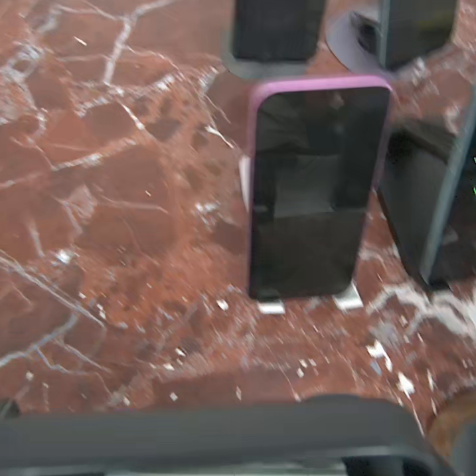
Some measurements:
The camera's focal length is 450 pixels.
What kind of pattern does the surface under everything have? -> It has a marble-like pattern with pale, branching veins and scattered light flecks.
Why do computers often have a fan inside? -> The fan moves air over hot parts such as the processor to keep them from overheating.
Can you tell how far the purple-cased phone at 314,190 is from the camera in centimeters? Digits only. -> 24.9
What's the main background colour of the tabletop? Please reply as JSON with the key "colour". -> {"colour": "reddish brown"}
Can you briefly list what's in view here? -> Several phones or similar devices, stands, a marbled surface, dark gripper parts
